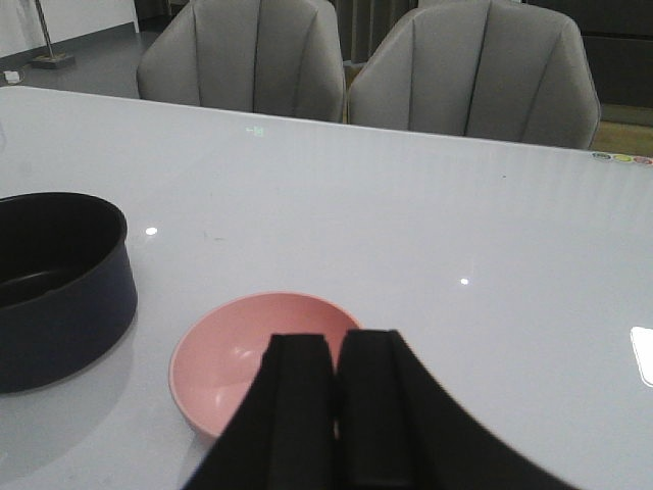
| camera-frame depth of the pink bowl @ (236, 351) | 38 cm. |
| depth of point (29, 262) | 49 cm. |
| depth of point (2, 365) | 36 cm. |
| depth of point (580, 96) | 87 cm. |
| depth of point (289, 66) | 108 cm. |
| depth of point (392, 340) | 11 cm. |
